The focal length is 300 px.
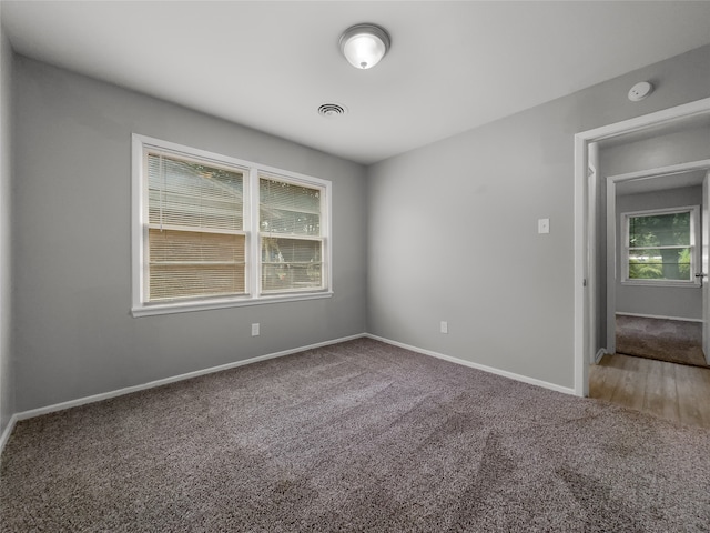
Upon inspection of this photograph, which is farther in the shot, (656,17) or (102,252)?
(102,252)

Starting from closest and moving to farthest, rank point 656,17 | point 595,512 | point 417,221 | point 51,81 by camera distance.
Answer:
point 595,512
point 656,17
point 51,81
point 417,221

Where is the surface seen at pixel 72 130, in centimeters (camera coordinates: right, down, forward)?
(-211, -102, 223)

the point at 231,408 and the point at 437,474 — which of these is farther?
the point at 231,408

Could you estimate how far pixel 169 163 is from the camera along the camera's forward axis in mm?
2727

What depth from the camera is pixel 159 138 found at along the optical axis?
8.59 feet

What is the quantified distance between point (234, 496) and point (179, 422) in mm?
911

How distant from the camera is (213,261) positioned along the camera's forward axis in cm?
298

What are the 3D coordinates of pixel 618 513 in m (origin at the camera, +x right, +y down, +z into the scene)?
(1.14, 1.07, 1.29)

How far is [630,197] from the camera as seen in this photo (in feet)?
19.5

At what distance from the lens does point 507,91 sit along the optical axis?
8.11 ft

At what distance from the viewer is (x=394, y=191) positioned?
395 centimetres

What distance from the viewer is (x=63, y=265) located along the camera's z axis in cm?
219

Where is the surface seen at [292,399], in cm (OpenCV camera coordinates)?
(-50, 107, 240)

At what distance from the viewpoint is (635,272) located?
5.99 meters

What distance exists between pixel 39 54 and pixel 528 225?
398cm

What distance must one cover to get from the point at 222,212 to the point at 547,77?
120 inches

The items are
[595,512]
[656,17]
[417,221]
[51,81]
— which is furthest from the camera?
[417,221]

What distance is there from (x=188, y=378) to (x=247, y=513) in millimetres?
1826

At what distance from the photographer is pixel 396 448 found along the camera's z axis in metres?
1.75

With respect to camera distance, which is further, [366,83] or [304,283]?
[304,283]

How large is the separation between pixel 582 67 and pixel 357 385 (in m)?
3.02

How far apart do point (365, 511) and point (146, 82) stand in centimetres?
323
